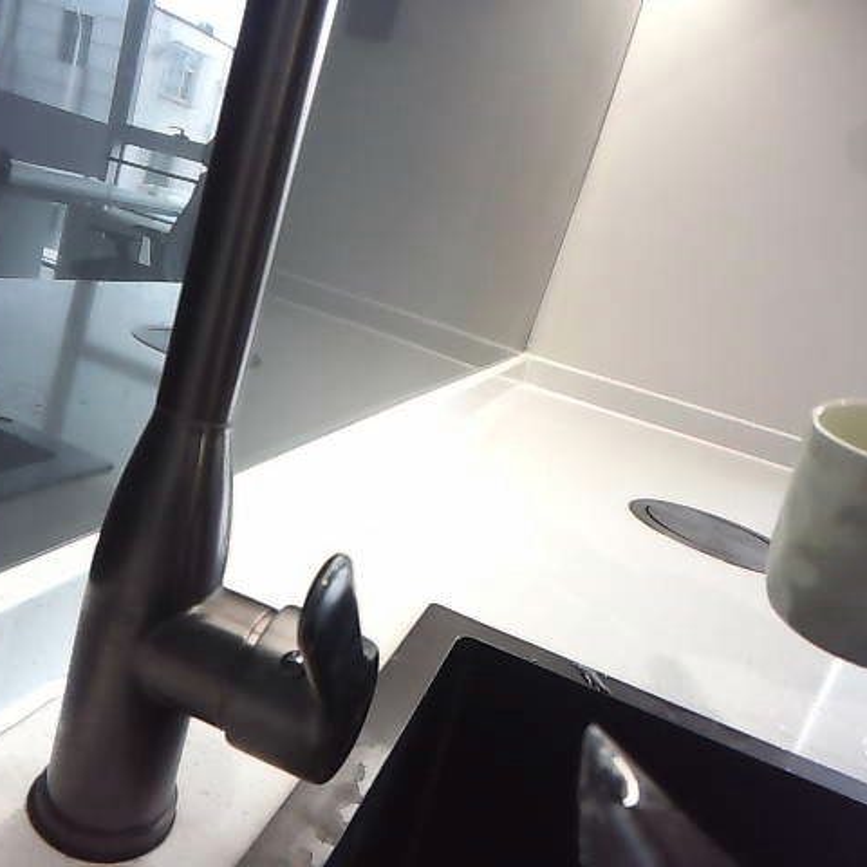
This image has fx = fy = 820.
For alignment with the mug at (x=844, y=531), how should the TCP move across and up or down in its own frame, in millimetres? right by 228 mm; down by 131 mm
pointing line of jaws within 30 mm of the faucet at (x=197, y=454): no
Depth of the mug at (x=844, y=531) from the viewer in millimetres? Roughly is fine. 358 mm
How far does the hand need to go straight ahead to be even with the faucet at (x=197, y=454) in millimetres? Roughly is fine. 139 mm
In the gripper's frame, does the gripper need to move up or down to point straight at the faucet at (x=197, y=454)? down
